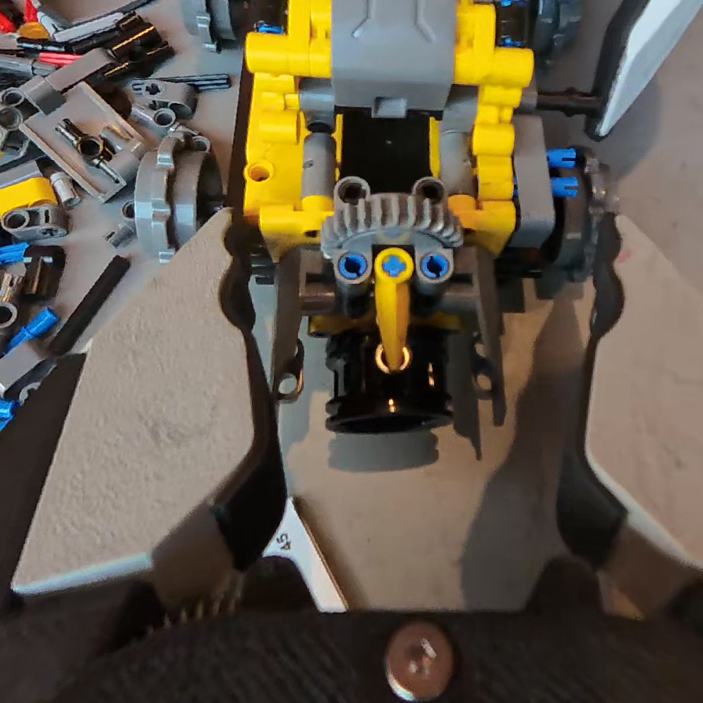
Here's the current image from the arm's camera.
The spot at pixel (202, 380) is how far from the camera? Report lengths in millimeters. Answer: Looks like 89 mm.
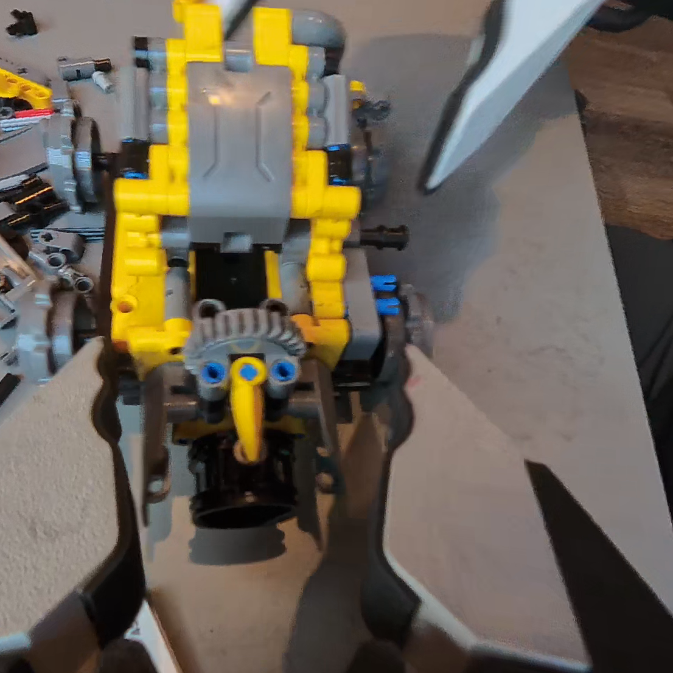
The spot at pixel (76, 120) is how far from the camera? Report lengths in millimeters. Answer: Looks like 176 mm.
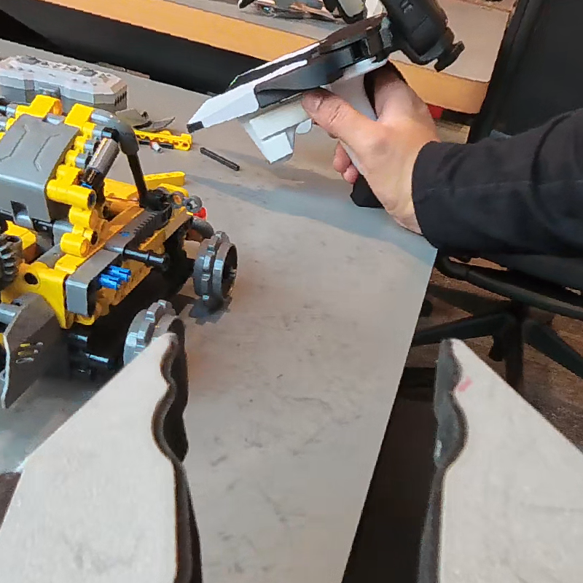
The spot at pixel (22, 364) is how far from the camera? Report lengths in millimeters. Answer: Looks like 206 mm.
